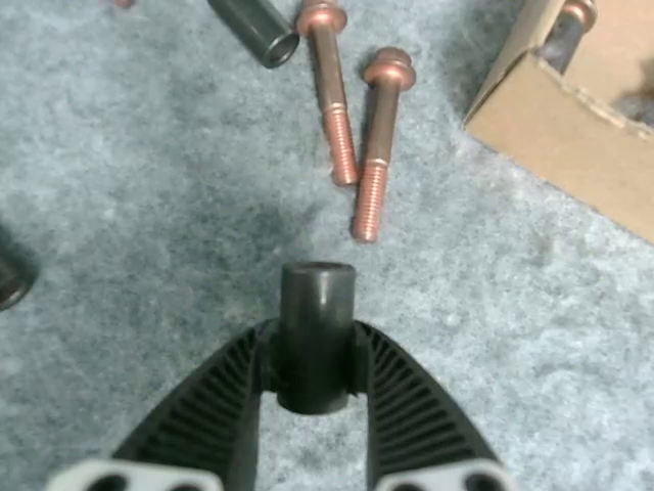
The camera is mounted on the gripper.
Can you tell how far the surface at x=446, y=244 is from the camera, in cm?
around 16.9 cm
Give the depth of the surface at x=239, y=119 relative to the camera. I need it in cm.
around 16.9 cm
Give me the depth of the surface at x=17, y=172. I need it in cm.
around 15.0 cm
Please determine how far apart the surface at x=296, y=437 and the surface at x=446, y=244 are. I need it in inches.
around 3.3 in
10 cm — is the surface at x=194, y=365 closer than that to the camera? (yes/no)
no
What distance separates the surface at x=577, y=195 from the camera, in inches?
around 7.2 in
